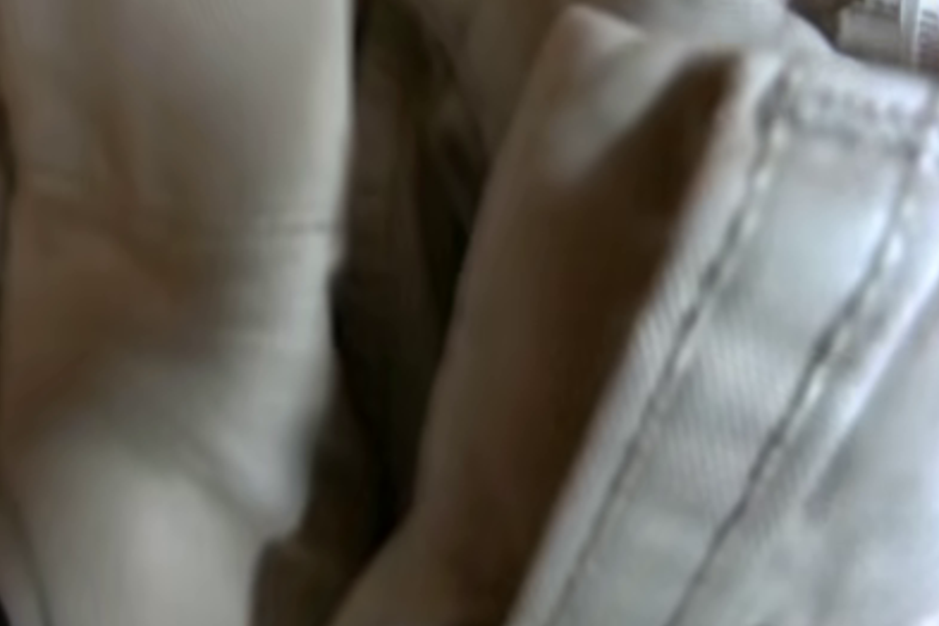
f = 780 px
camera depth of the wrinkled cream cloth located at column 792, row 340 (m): 0.05
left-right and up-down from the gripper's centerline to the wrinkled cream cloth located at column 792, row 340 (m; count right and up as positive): [+0.03, +0.05]
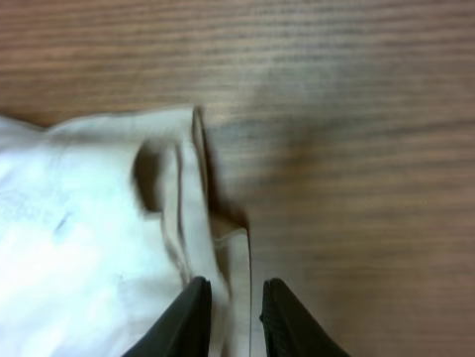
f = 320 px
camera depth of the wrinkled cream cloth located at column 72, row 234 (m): 0.16
